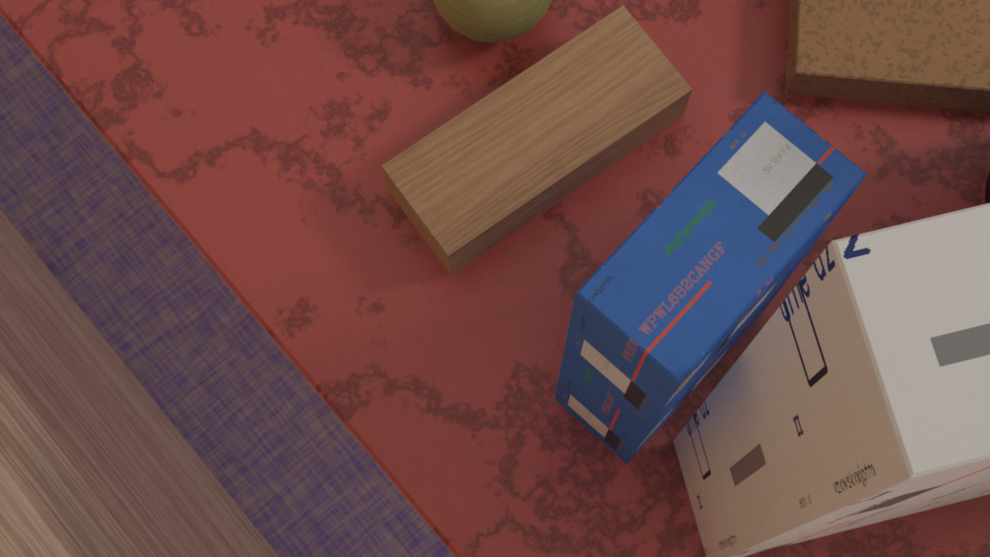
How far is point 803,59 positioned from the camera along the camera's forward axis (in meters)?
0.589

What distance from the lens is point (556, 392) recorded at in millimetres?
555

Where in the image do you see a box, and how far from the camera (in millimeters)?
[698, 274], 403 millimeters

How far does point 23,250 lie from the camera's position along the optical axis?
124.7cm

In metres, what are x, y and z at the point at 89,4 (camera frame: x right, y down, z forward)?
(-0.192, -0.130, 0.625)

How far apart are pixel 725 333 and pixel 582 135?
188mm

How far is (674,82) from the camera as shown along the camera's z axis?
1.898ft

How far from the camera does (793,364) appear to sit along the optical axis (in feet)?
1.138

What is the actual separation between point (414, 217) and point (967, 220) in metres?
0.317

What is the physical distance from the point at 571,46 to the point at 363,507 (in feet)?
2.532

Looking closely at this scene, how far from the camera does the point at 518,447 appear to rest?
1.857ft

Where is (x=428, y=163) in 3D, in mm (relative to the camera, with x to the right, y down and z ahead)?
(-29, -50, 569)

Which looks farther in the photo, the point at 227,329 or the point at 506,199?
the point at 227,329

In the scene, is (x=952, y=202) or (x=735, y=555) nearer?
(x=735, y=555)

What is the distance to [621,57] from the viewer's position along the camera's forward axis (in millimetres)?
582

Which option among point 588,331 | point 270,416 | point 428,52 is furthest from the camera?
point 270,416

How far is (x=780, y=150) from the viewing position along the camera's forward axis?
16.29 inches

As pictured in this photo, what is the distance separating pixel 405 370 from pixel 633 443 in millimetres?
113
